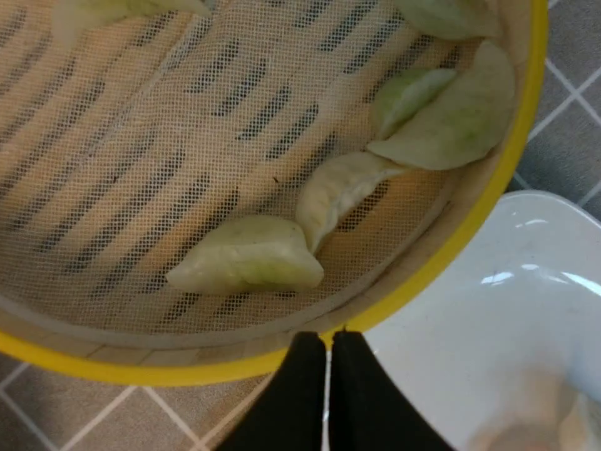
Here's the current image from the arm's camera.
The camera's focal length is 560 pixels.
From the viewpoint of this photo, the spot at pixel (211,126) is 22 cm away.
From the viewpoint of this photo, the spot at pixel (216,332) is 22 cm away.
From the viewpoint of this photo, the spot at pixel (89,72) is 22 cm away.
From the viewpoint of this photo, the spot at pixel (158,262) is 22 cm away.
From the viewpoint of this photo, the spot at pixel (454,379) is 24 cm away.
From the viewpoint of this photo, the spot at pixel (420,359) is 24 cm away.
